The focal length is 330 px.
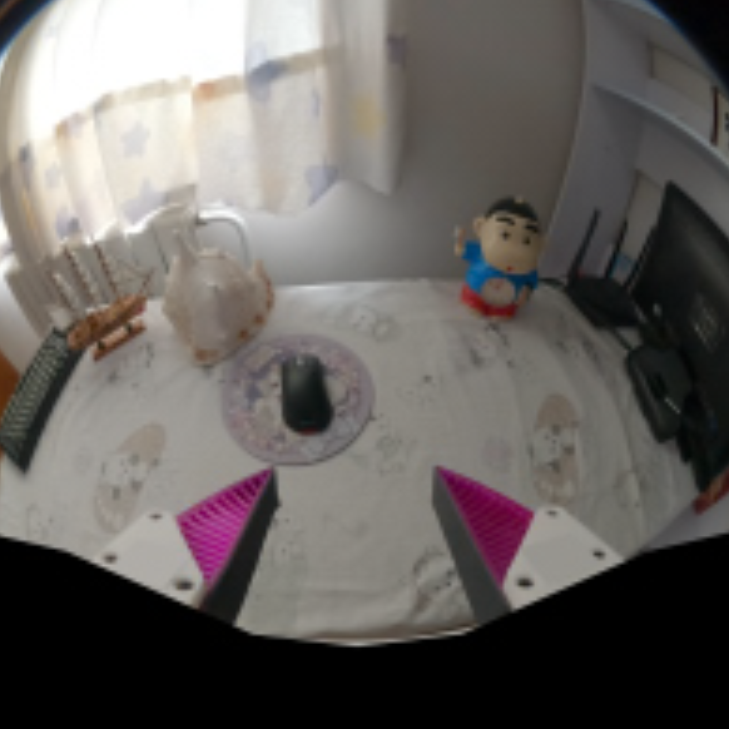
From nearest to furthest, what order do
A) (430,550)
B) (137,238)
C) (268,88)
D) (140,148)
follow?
1. (430,550)
2. (268,88)
3. (140,148)
4. (137,238)

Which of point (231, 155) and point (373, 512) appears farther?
point (231, 155)

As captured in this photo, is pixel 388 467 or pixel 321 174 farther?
pixel 321 174

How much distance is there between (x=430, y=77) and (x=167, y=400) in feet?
2.670

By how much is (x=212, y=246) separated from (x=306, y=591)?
0.782 metres

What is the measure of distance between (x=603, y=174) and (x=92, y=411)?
128.9 centimetres

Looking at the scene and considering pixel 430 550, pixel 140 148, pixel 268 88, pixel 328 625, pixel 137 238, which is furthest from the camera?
pixel 137 238

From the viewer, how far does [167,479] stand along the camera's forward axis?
369 mm

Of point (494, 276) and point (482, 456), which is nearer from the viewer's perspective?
point (482, 456)

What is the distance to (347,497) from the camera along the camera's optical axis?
38.4 centimetres

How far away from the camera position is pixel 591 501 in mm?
371

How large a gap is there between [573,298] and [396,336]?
1.444 ft

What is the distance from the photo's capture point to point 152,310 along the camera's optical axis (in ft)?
1.846

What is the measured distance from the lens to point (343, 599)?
0.998 feet

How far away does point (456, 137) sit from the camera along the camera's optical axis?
0.608m

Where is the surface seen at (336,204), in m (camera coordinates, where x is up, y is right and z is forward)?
(0.394, -0.069, 0.745)

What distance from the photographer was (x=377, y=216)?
30.59 inches

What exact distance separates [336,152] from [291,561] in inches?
29.31

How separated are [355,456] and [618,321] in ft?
2.196

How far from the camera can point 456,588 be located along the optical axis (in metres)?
0.313

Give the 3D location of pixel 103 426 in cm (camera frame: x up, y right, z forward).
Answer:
(-10.7, -42.1, 39.7)

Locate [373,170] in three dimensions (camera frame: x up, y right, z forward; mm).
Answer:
(405, 22, 606)

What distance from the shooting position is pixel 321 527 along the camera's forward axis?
1.175 feet
